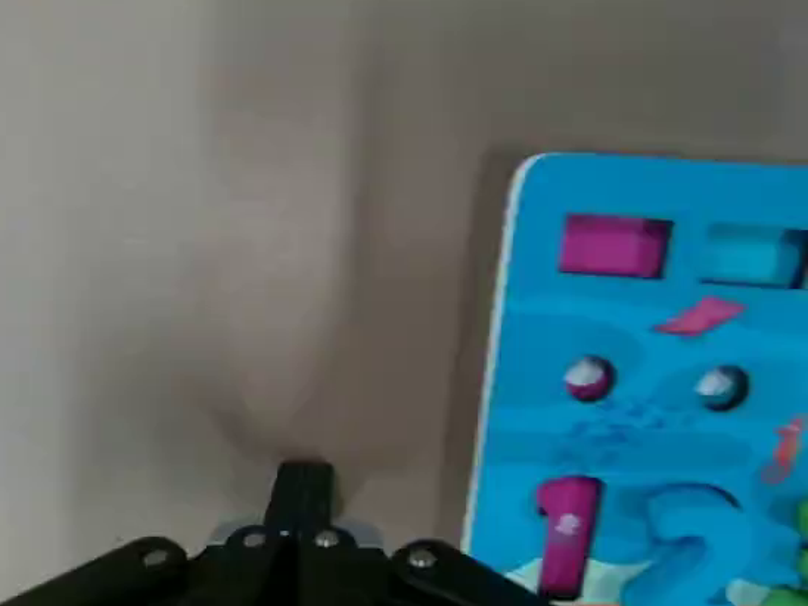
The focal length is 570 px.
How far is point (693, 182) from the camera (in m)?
0.124
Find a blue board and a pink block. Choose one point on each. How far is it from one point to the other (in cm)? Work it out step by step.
Blue board: pixel (646, 397), depth: about 13.5 cm
Pink block: pixel (606, 245), depth: about 13.0 cm
Gap across the image: about 3.7 cm
Depth gap = 13.5 - 13.0 = 0.5 cm
Straight-line distance = sqrt(gap across the image^2 + depth gap^2) = sqrt(3.7^2 + 0.5^2) = 3.7 cm
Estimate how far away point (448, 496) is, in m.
0.154
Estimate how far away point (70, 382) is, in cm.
15.0
